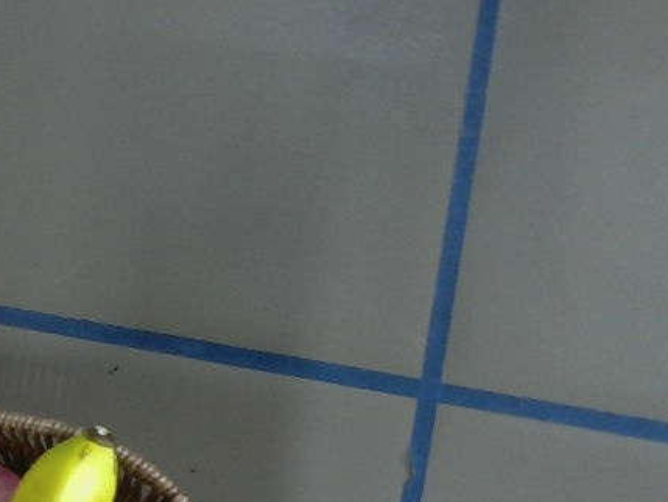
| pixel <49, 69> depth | 38 cm |
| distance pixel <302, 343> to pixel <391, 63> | 15 cm |
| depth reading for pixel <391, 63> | 38 cm |
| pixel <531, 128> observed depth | 38 cm |
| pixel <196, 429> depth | 36 cm |
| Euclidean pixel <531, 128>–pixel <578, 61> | 4 cm |
